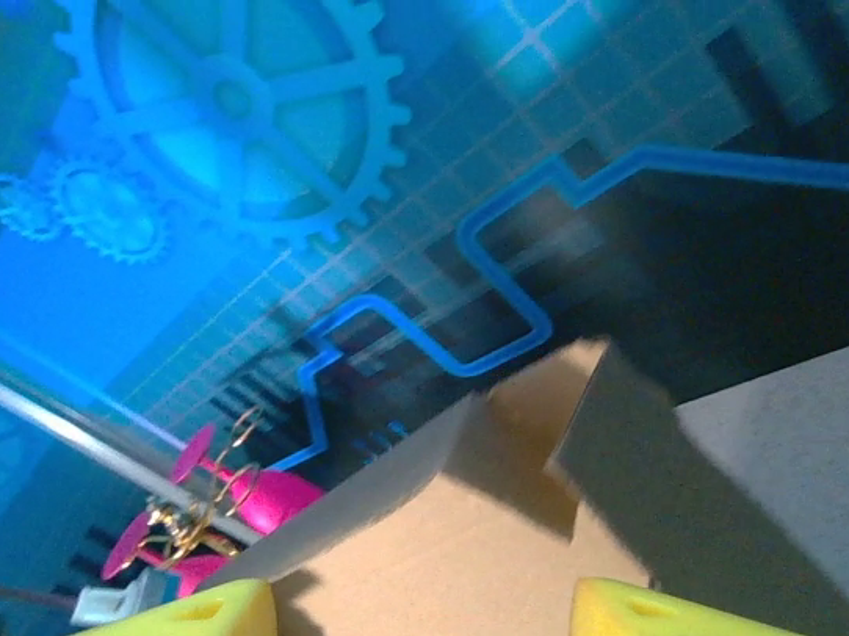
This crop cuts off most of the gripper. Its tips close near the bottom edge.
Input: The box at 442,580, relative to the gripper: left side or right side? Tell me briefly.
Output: right
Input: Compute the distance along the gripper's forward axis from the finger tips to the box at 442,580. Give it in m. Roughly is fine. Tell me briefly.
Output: 0.14 metres or so.
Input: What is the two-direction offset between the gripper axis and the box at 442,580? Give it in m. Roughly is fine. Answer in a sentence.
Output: It's 0.01 metres right and 0.13 metres down in the gripper's frame.
